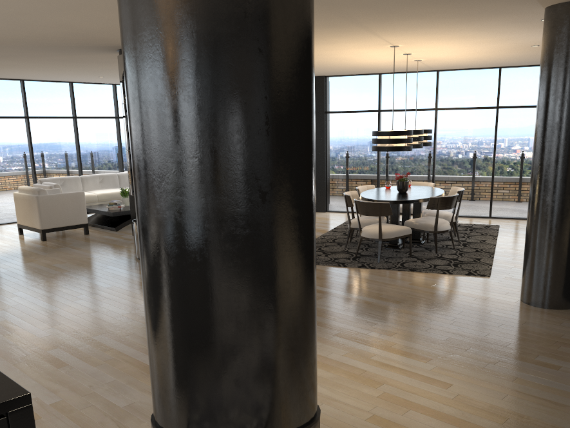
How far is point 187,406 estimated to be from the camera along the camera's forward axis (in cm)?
275

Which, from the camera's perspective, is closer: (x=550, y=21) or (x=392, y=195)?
(x=550, y=21)

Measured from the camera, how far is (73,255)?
8283 millimetres

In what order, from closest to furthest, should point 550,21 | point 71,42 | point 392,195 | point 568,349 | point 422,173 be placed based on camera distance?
point 568,349
point 550,21
point 71,42
point 392,195
point 422,173

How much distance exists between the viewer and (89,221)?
10.9m

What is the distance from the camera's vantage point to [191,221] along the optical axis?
8.51 feet

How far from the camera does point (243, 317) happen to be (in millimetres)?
2654

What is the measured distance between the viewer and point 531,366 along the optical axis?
13.3 ft

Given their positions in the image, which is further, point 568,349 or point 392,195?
point 392,195

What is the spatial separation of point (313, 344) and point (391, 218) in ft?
17.9

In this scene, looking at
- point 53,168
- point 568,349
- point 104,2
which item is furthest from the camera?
point 53,168

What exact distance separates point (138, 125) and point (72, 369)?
2.41 metres

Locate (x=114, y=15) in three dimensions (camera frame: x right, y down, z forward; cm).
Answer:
(-152, -176, 533)

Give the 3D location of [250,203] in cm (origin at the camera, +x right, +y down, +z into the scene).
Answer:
(-16, -5, 259)

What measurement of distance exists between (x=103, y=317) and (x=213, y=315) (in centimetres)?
316

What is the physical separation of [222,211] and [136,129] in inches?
21.5

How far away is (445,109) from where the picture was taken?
35.8 feet

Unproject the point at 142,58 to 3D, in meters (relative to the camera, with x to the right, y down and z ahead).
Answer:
(-0.62, -0.67, 2.56)

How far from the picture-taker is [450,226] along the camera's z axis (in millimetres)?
8038

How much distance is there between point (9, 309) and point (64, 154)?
702cm

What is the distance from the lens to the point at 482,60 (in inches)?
373

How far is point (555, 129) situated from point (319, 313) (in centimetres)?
271

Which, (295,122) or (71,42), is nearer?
(295,122)
